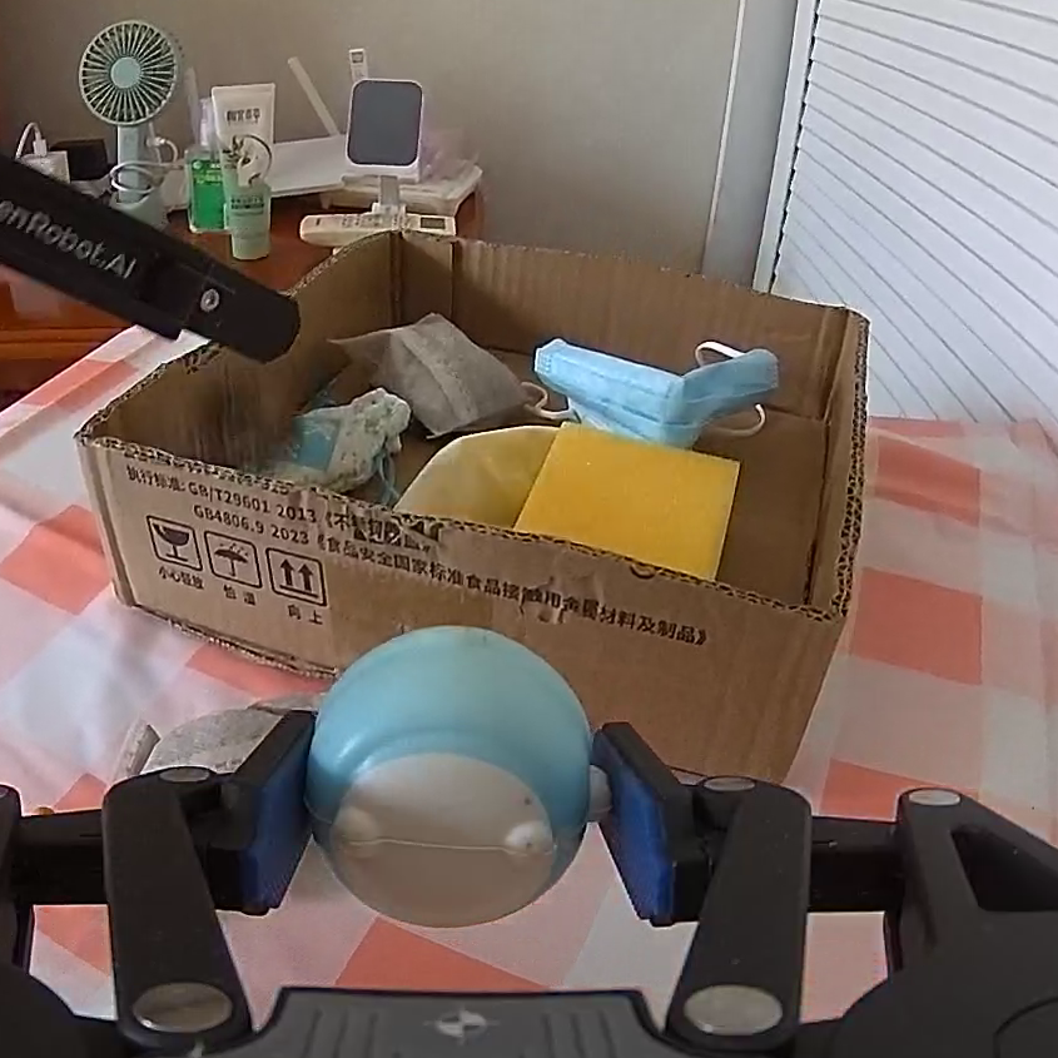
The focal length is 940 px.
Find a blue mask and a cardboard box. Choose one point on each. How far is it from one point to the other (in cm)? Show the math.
Blue mask: pixel (614, 395), depth ≈ 37.1 cm
Cardboard box: pixel (293, 575), depth ≈ 29.6 cm
Gap across the image ≈ 13.3 cm
Depth gap = 37.1 − 29.6 = 7.5 cm
Distance = √(gap across the image² + depth gap²) = √(13.3² + 7.5²) = 15.3 cm
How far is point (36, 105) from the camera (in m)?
0.937
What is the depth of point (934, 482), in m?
0.426
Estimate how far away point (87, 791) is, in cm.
27.7
